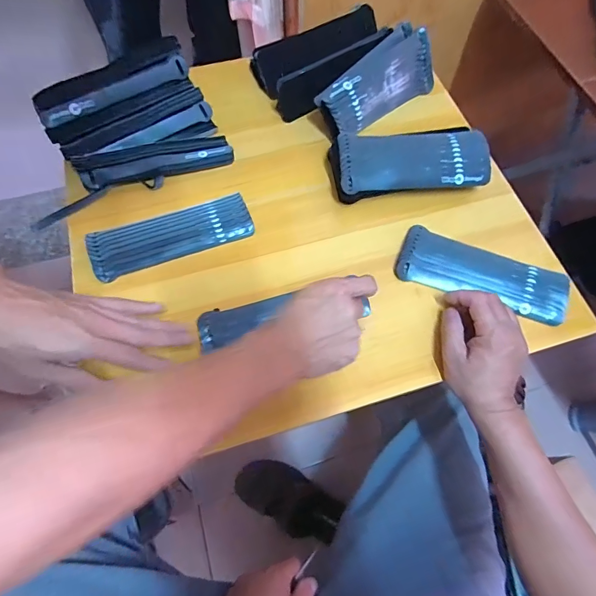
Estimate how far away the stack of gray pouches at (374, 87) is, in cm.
57.2
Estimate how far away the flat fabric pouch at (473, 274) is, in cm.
48.4
